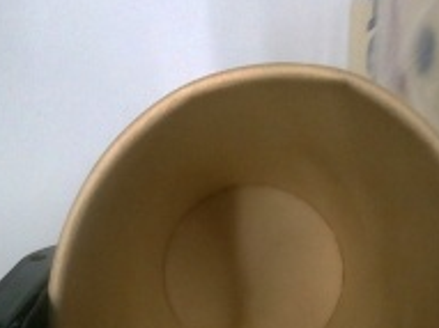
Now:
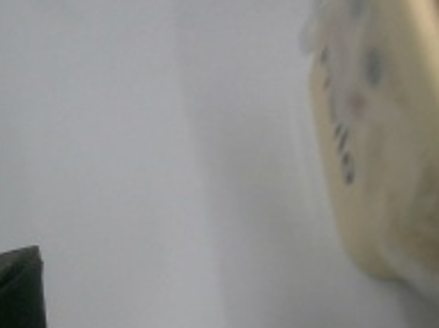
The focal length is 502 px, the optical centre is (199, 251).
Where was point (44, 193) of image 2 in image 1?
[46, 100]
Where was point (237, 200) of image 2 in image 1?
hidden
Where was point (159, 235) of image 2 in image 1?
hidden
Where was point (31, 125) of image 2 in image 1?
[33, 15]
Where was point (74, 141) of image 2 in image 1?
[81, 41]
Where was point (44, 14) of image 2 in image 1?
out of view
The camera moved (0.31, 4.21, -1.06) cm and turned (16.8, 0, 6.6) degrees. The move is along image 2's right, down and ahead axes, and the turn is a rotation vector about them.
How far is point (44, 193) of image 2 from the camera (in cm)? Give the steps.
Match in image 1: (46, 100)
Lens distortion: small
Corrected for the turn = (46, 100) rotated by (-16.8, 0, -6.6) degrees = (44, 269)
Disparity in y = 269 - 193 = 76 px
Pixels from centre = 269 - 251 = 18 px
Depth = (focal length * move down - pixels from centre * move ahead) / disparity = (502 * 4.21 - 18 * (-1.06)) / 76 = (2113.42 - (-19.08)) / 76 = 2132.5 / 76 = 28.1 cm
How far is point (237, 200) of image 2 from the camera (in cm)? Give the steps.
Match in image 1: hidden, so can't triangulate
Depth ≈ 27.9 cm
